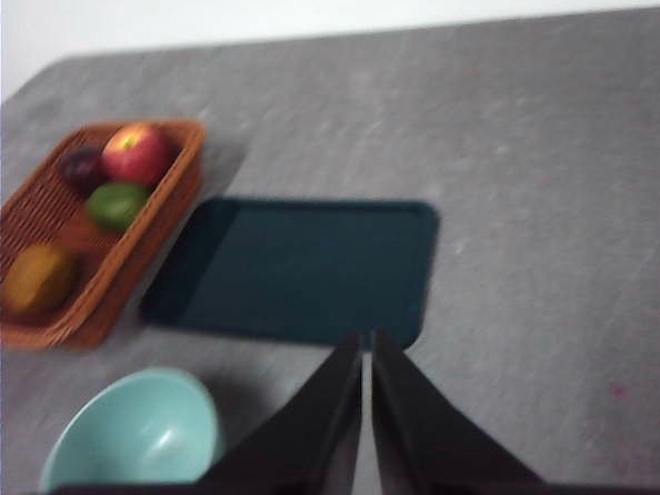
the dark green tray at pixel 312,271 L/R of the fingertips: Left
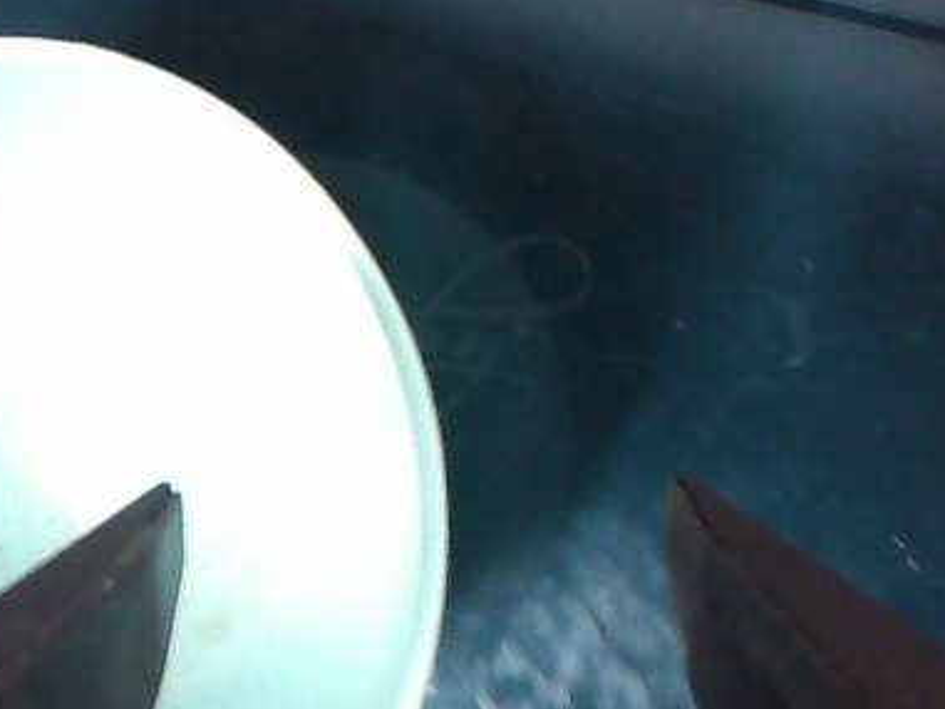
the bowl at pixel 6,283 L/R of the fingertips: Left
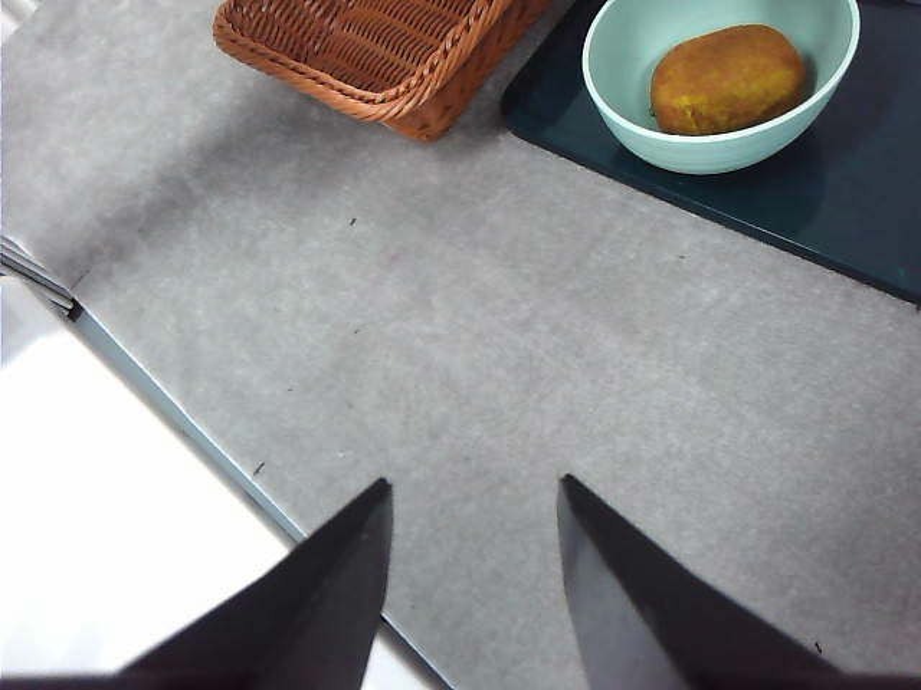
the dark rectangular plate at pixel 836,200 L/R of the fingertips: Right
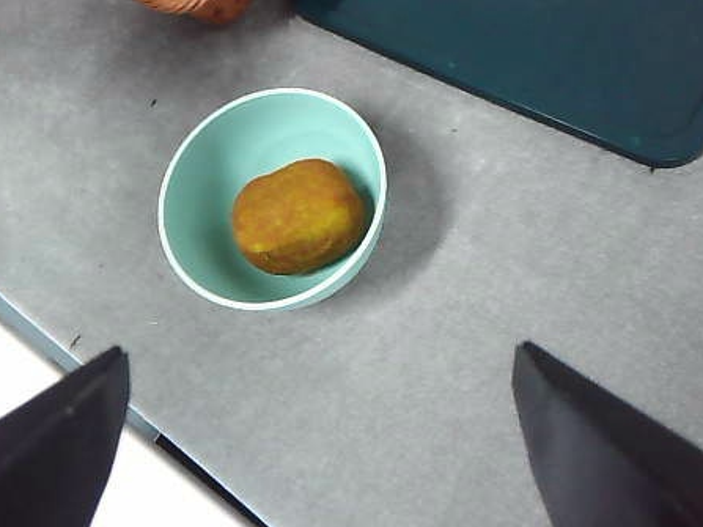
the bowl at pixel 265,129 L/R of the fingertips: Left
